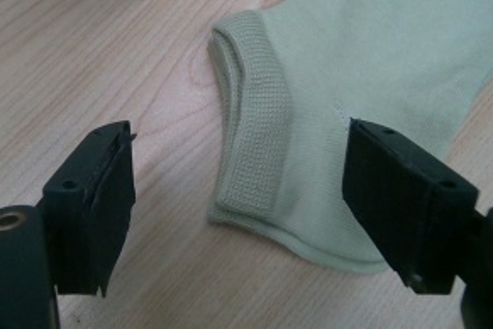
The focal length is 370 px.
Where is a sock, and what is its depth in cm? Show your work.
Pixel: (380, 48)
Endpoints: (278, 5), (462, 120)
Apparent size = sqrt((462 - 278)^2 + (120 - 5)^2) = 217 px
Actual size ≈ 8.0 cm
Distance = focal length * actual size / apparent size = 370 * 8.0 / 217 = 13.6 cm
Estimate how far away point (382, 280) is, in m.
0.122
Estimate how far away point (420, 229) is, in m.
0.069
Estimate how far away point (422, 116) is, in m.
0.131
